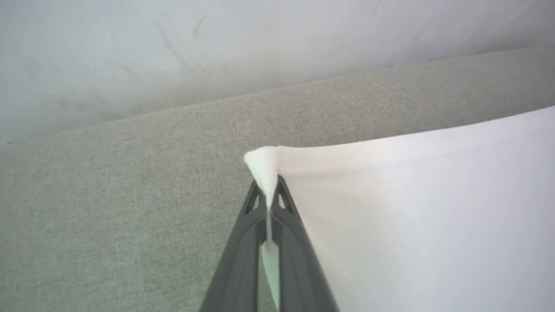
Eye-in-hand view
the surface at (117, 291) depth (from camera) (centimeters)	13
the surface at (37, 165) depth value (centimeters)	18
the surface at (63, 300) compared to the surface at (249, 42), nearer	surface at (63, 300)
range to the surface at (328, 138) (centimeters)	19
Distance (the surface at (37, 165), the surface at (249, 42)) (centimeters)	25
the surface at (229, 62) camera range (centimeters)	29
